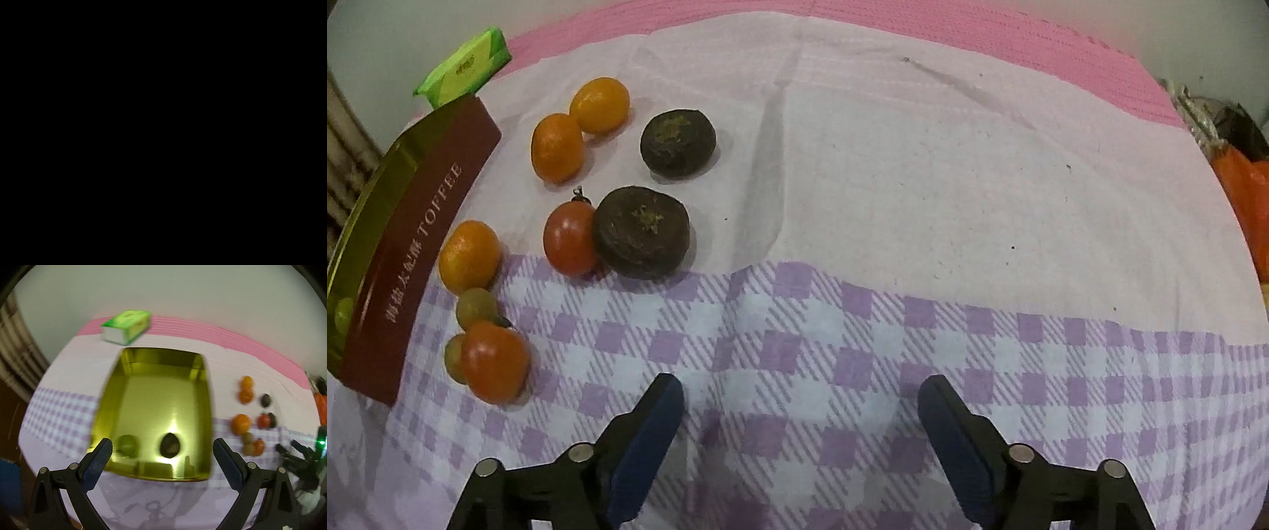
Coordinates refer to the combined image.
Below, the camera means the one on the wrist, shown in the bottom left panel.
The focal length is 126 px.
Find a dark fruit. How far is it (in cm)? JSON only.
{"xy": [170, 445], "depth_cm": 17.5}
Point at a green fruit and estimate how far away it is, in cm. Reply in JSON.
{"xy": [128, 445], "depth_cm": 16.7}
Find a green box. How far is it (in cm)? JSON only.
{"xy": [126, 326], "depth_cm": 26.9}
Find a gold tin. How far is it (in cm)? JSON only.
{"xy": [155, 407], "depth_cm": 23.0}
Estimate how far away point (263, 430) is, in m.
0.22
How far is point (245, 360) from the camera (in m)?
0.32
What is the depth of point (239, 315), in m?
0.32
